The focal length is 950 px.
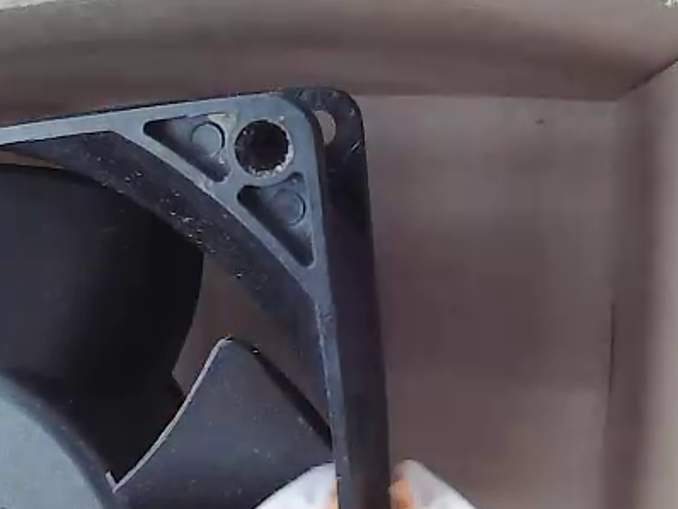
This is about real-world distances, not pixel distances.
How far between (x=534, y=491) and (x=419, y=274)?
4.8 centimetres

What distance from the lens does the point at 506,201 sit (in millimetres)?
174

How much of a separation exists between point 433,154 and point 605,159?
0.108 feet

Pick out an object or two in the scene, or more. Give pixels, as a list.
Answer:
- cooling fan (4,489)

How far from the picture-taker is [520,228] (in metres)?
0.174

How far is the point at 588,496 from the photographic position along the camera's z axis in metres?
0.174

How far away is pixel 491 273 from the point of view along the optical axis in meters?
0.175

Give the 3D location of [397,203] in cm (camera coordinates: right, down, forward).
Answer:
(1.1, -1.0, 17.6)

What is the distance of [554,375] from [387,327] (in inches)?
1.30

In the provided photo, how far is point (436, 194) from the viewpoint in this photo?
17.5 centimetres

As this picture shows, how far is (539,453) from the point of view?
0.574 feet

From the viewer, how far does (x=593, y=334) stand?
0.173m

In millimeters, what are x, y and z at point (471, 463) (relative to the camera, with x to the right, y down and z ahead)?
(25, 40, 177)

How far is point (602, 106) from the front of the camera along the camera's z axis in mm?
171
